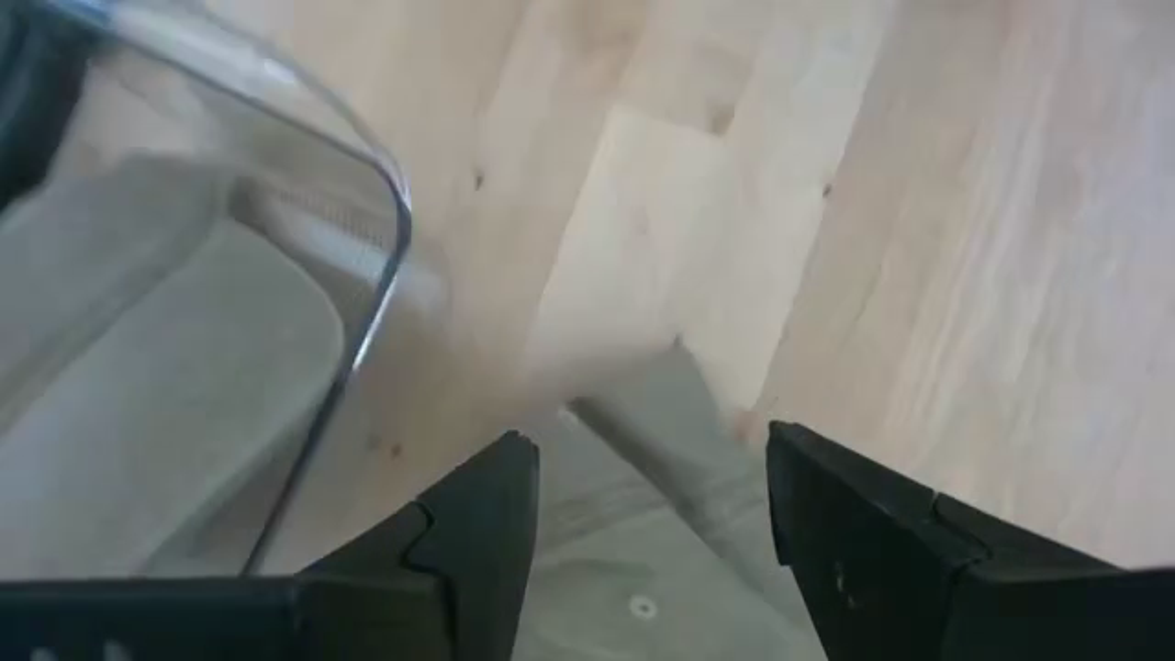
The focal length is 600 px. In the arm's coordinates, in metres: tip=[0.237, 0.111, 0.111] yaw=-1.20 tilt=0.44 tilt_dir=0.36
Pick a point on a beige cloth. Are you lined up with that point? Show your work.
Beige cloth: at (641, 487)
Going straight down, the gripper lands at: (622, 416)
Error right in the image ~ 0.005 m
Error up in the image ~ -0.022 m
Image right, in the arm's axes = (cos(yaw), sin(yaw)) = (cos(-1.20), sin(-1.20)) = (0.362, -0.932)
Image up, in the arm's axes = (-sin(yaw), cos(yaw)) = (0.932, 0.362)
Move = error right * image right + error up * image up = 0.005 * (0.362, -0.932) + (-0.022) * (0.932, 0.362) = (-0.019, -0.013) m
Goal = tip + move = (0.237, 0.111) + (-0.019, -0.013) = (0.218, 0.098) m
Length of the move = sqrt((-0.019)**2 + (-0.013)**2) = 0.023 m
Lined up (within 0.02 m)? 0.023 >= 0.02, so no
